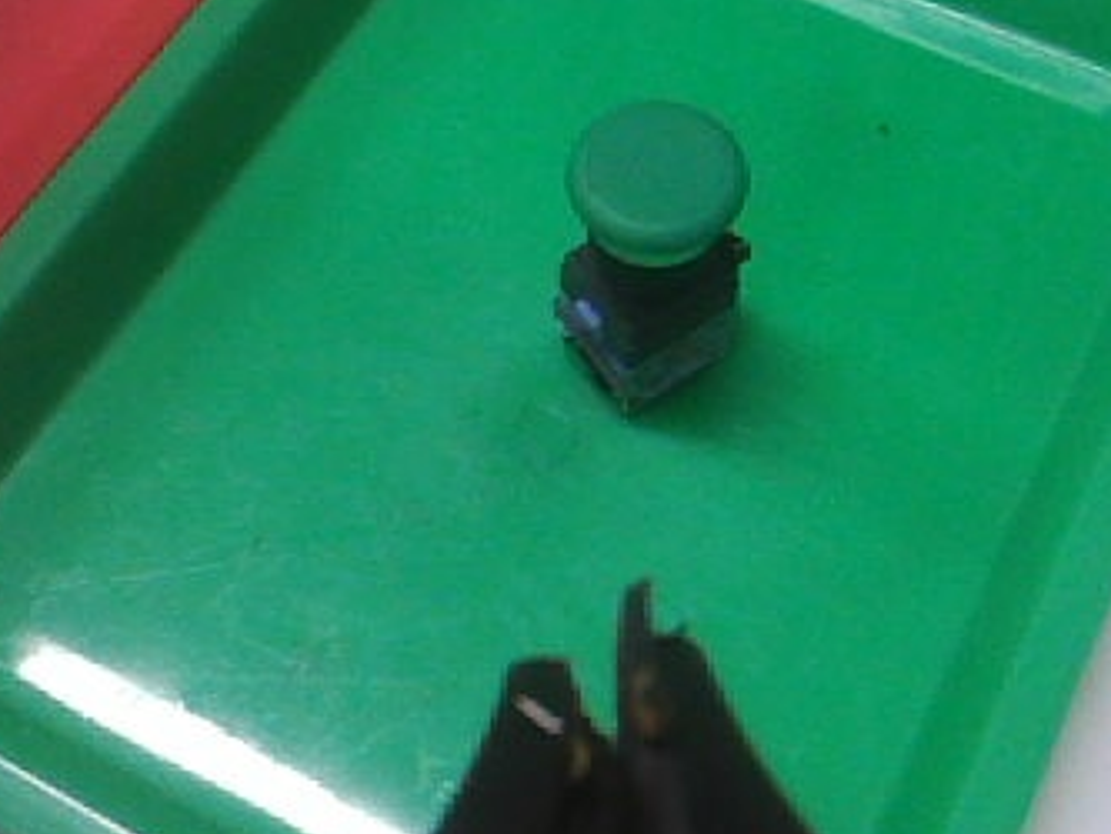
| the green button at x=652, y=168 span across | 0.04 metres |
